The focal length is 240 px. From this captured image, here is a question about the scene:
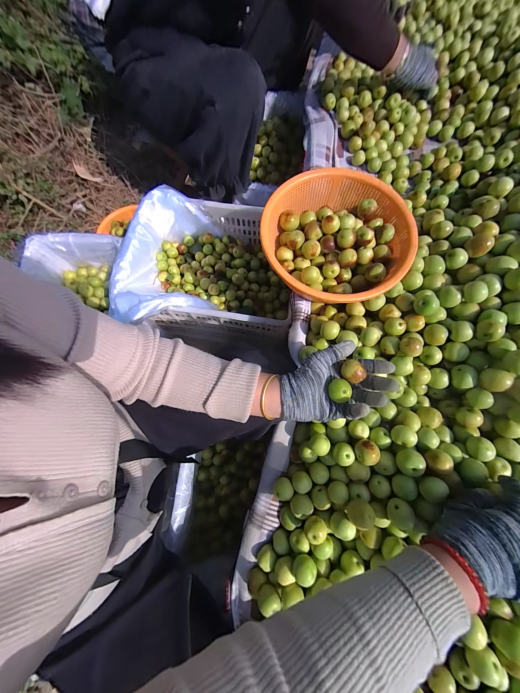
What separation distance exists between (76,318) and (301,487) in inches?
14.77

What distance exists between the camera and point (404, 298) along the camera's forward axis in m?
0.40

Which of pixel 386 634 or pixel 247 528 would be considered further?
pixel 247 528

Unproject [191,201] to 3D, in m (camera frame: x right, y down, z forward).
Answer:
(-0.195, -0.413, 0.682)

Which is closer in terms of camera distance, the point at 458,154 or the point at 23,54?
the point at 458,154

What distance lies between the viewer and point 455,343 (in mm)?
375

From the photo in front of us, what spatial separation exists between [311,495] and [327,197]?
1.807 ft

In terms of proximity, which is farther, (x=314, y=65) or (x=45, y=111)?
(x=45, y=111)

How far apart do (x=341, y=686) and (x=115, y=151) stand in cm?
174.2

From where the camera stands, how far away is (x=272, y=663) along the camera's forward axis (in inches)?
6.77

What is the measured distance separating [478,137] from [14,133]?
199.5 centimetres

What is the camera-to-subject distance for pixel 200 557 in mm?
580

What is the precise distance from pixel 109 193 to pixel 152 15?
2.295ft

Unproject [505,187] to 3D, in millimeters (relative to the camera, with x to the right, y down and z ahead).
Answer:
(472, -306, 463)

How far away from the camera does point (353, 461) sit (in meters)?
0.36

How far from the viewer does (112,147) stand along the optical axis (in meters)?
1.19

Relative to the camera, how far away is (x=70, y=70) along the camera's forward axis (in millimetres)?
1188

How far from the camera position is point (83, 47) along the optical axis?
1.15m

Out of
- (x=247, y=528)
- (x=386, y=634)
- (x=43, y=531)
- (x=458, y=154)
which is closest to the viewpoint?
(x=43, y=531)

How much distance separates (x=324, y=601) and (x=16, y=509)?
0.830 ft

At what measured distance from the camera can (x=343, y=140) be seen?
23.65 inches

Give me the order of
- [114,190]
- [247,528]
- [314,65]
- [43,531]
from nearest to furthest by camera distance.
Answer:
[43,531] → [247,528] → [314,65] → [114,190]

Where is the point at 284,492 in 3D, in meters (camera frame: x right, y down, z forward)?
(0.038, 0.232, 0.381)
